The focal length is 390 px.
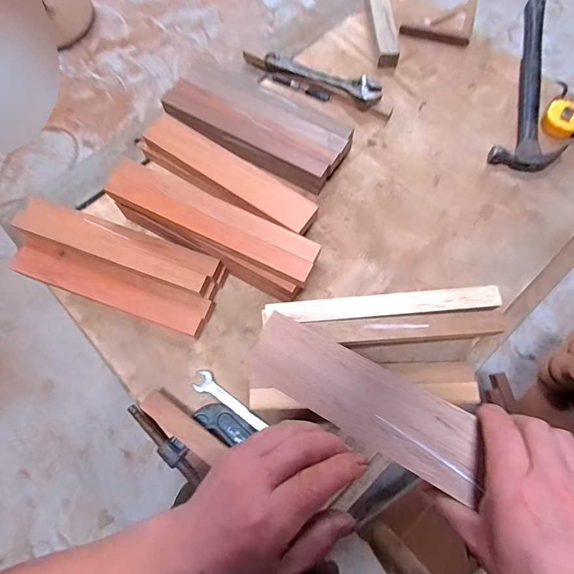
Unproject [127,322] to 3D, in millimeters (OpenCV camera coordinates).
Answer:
(-250, 56, 610)

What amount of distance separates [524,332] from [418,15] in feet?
3.382

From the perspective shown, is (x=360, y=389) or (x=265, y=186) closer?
(x=360, y=389)

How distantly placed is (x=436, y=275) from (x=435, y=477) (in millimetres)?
411

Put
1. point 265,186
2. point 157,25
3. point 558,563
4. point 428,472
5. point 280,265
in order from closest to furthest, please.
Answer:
point 558,563, point 428,472, point 280,265, point 265,186, point 157,25

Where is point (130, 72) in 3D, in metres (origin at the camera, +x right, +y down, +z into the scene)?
(-0.698, -0.961, 1.737)

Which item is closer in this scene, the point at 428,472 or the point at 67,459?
the point at 428,472

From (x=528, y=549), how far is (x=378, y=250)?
1.589 feet

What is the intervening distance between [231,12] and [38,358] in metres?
1.727

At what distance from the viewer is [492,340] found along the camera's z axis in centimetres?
62.8

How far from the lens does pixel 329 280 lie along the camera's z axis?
64.3 centimetres

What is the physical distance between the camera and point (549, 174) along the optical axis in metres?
0.689

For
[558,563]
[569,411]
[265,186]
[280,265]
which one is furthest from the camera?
[569,411]

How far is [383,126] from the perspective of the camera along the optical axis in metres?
0.736

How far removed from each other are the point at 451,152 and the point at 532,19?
0.344 meters

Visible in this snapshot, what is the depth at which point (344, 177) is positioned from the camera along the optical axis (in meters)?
0.706

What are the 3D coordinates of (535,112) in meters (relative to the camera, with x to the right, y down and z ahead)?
(0.459, -0.323, 0.719)

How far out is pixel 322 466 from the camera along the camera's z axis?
25.5 cm

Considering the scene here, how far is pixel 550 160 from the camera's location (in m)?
0.687

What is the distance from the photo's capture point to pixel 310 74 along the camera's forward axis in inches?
29.58

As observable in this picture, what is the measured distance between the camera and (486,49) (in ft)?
2.597

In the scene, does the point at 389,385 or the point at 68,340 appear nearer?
the point at 389,385

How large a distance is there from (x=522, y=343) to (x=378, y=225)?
939mm
